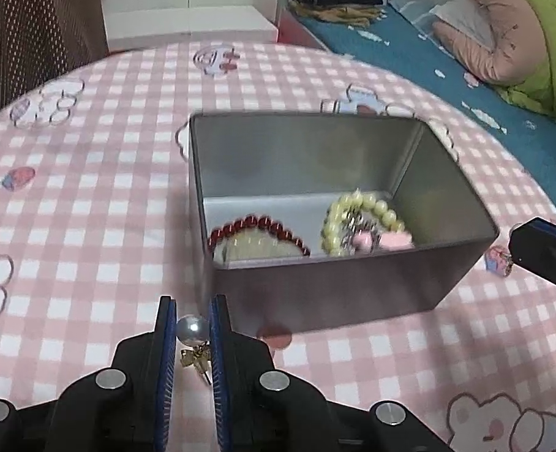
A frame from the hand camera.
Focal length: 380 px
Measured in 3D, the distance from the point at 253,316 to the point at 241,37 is 126.5cm.
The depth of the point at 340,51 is 112.3cm.
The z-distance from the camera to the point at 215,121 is 18.8cm.
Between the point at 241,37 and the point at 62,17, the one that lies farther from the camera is the point at 241,37.
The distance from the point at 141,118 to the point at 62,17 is 58.6cm.
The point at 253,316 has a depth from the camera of 16.3cm.
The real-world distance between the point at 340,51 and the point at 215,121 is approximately 109.0cm.
